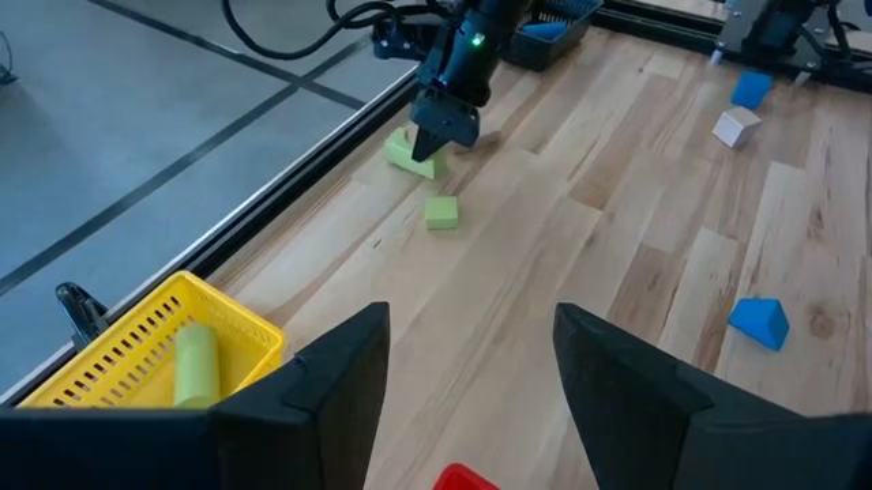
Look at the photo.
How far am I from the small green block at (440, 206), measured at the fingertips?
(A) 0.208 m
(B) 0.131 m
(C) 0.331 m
C
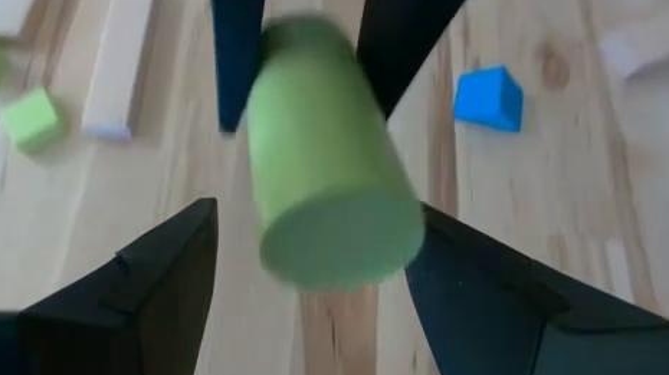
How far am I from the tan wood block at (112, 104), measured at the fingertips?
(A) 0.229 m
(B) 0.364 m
A
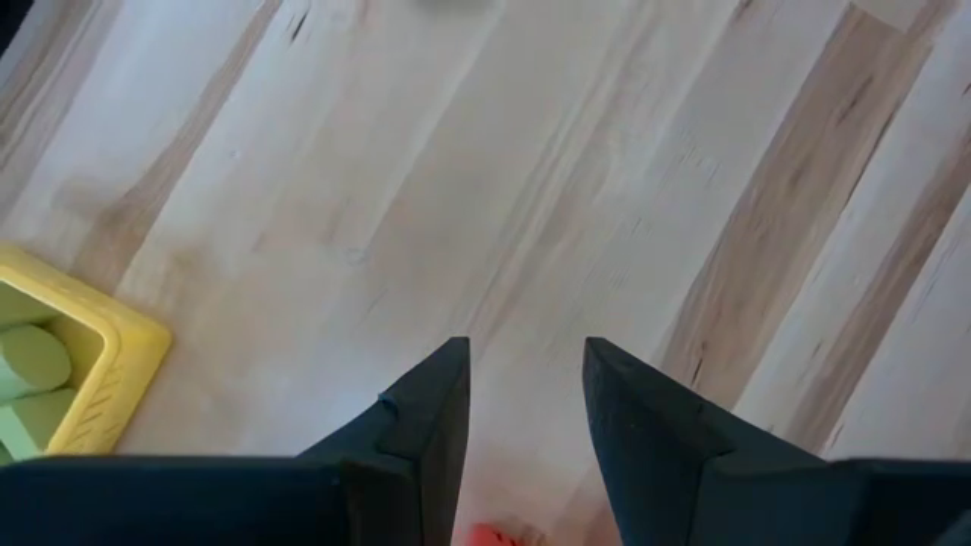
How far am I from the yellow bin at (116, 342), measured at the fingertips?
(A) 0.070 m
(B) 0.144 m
B
